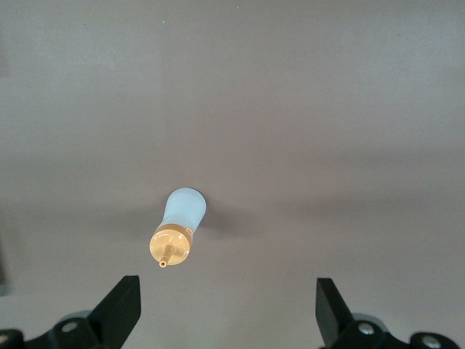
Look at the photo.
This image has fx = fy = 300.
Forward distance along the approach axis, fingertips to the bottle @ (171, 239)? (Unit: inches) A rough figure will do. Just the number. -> 9
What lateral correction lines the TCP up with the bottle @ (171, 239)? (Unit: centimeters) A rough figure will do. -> 9 left
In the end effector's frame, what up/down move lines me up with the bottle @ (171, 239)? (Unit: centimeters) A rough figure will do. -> 5 down
